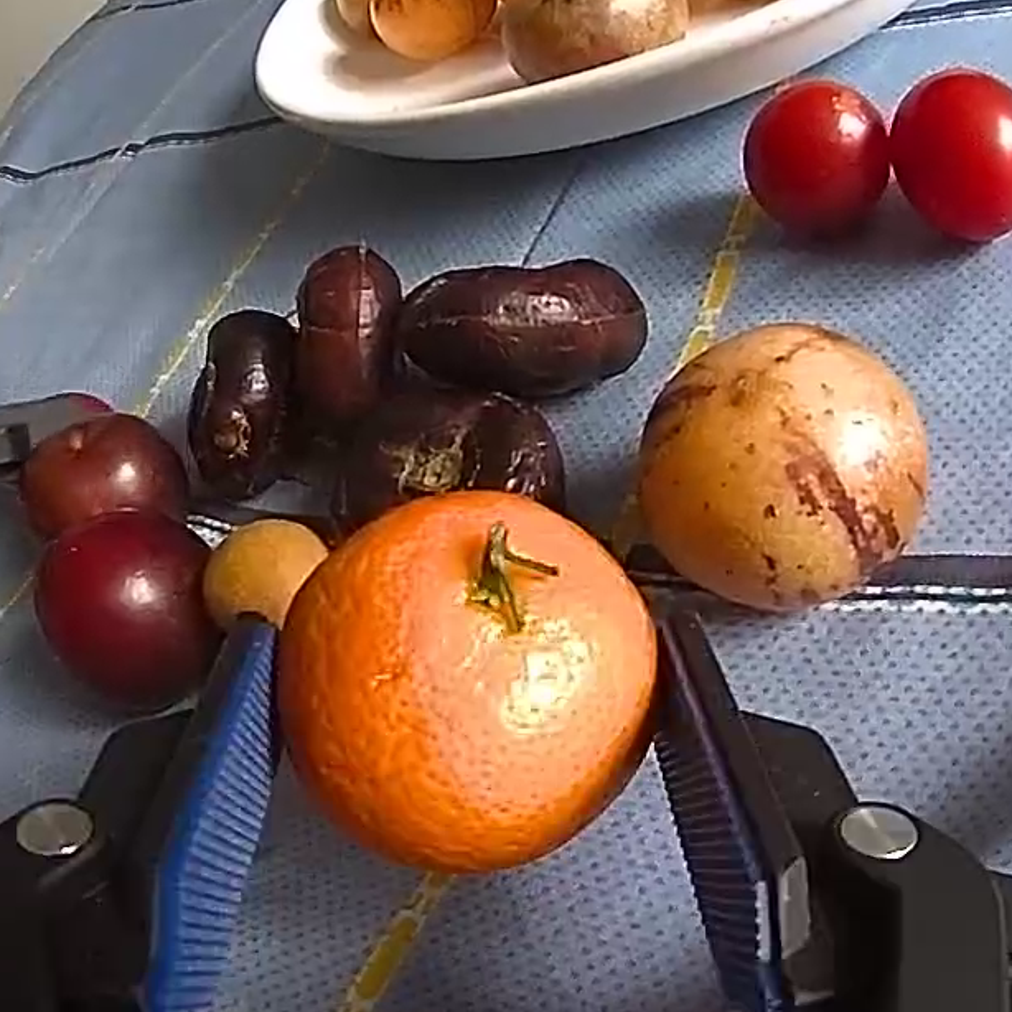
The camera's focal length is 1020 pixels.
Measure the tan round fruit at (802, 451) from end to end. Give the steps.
Actual size: about 4.3 cm
Edge pixels: (659, 555), (902, 381)
Size in pixels = sqrt((902 - 659)^2 + (555 - 381)^2) = 299 px
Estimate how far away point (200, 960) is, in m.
0.073
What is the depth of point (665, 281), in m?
0.211
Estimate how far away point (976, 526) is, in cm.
14.1
